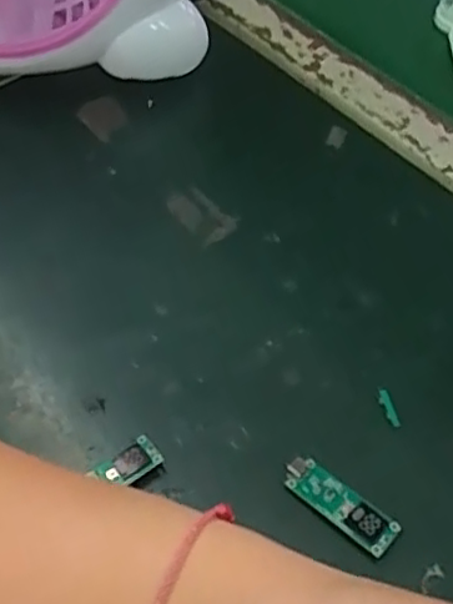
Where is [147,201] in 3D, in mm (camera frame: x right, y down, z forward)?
(-46, -59, 426)

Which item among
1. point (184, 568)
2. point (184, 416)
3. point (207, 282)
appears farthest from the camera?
point (207, 282)

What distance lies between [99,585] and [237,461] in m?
0.14

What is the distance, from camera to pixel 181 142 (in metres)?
0.46

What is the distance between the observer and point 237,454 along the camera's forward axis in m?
0.35

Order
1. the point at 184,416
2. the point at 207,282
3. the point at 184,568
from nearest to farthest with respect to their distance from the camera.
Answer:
the point at 184,568 < the point at 184,416 < the point at 207,282

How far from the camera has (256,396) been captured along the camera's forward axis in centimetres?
36.6

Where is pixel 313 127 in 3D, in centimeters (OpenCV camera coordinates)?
(5.5, -11.0, 46.6)

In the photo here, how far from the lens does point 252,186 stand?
0.44 metres

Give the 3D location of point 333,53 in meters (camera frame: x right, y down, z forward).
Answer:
(0.074, -0.171, 0.502)

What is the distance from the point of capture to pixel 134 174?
1.450 ft

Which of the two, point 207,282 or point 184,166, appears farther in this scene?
point 184,166

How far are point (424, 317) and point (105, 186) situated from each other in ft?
0.65

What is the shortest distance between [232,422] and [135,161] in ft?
0.59

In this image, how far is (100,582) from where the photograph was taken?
214mm

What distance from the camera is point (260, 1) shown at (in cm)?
54.3

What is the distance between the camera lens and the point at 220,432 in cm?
35.4

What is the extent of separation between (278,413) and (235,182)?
148 millimetres

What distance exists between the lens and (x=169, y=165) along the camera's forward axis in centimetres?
44.0

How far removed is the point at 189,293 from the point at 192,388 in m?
0.05

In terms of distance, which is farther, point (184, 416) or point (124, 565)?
point (184, 416)

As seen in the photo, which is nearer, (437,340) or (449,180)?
(437,340)

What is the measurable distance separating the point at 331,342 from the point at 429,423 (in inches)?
2.38
